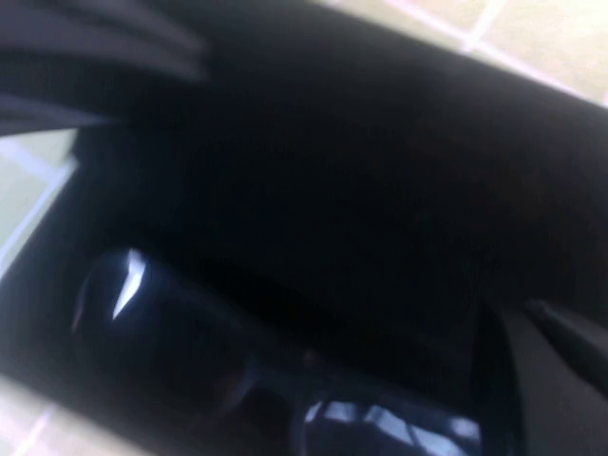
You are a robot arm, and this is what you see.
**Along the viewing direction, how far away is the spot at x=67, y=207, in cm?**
It's roughly 20.3 centimeters from the lens.

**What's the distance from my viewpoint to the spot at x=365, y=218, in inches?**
Its depth is about 7.4 inches.

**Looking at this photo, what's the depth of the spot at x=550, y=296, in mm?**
Looks like 177 millimeters.

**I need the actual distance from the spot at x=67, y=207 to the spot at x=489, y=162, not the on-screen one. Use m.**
Best guess: 0.144 meters.

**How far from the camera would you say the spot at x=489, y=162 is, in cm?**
Approximately 18.6 centimeters.

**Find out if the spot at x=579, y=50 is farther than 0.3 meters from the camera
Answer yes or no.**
No.

